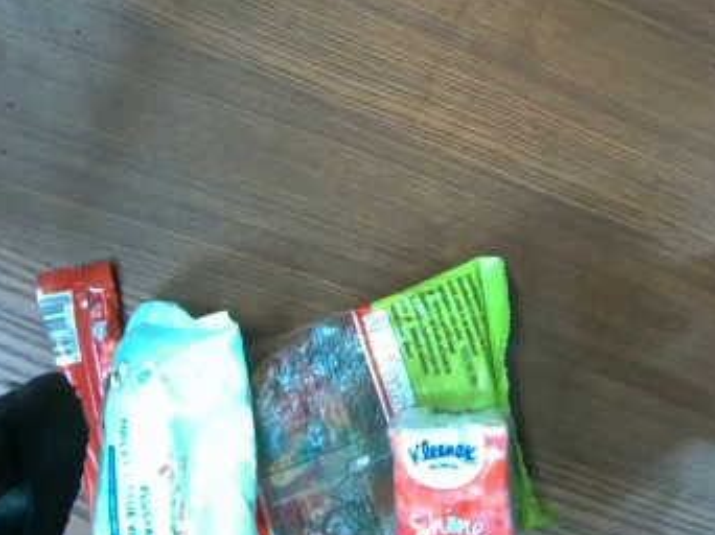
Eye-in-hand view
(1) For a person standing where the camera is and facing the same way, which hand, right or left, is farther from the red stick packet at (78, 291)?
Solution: right
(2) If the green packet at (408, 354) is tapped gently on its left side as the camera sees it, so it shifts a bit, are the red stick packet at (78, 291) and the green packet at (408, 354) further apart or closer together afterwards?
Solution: further apart
